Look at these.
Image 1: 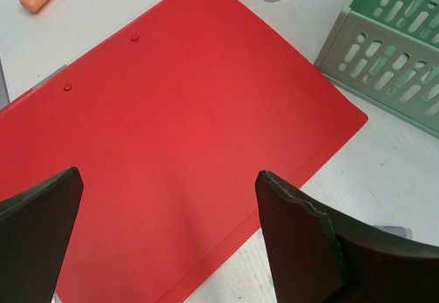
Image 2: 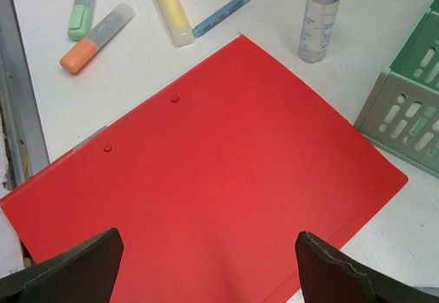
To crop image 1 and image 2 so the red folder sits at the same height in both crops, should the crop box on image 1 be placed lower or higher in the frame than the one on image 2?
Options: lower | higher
higher
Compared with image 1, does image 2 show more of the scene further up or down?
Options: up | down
up
